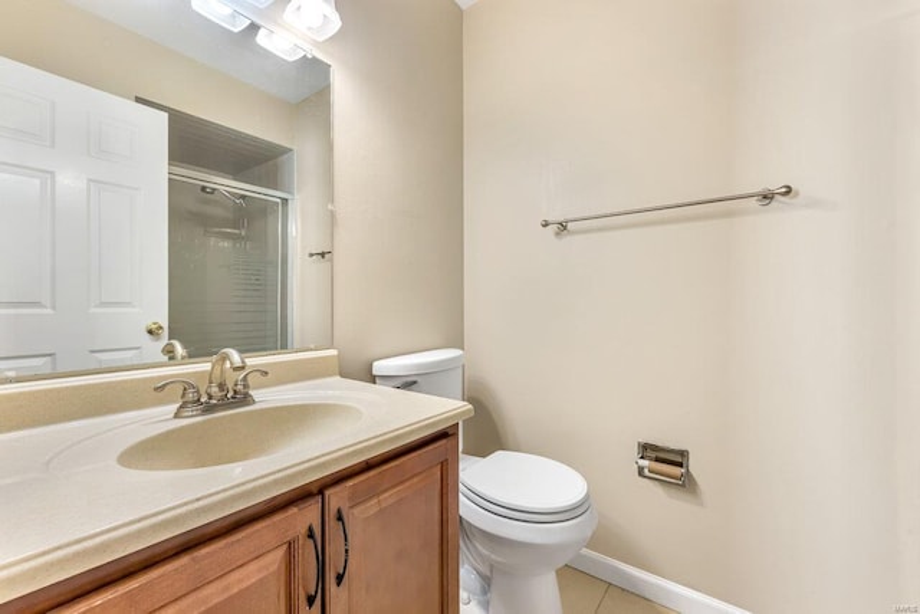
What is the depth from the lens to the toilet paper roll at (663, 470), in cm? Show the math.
Edge pixels: (637, 465), (683, 475)
True size across the line of sight ≈ 16.6 cm
Apparent size = √((683 - 637)² + (475 - 465)²) = 47 px
Focal length ≈ 380 px
Distance from the camera = focal length × true size / apparent size = 380 × 16.6 / 47 = 134.2 cm
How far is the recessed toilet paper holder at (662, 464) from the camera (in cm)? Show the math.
Edge pixels: (635, 461), (689, 471)
True size across the line of sight ≈ 19.4 cm
Apparent size = √((689 - 635)² + (471 - 461)²) = 55 px
Distance from the camera = focal length × true size / apparent size = 380 × 19.4 / 55 = 134.0 cm
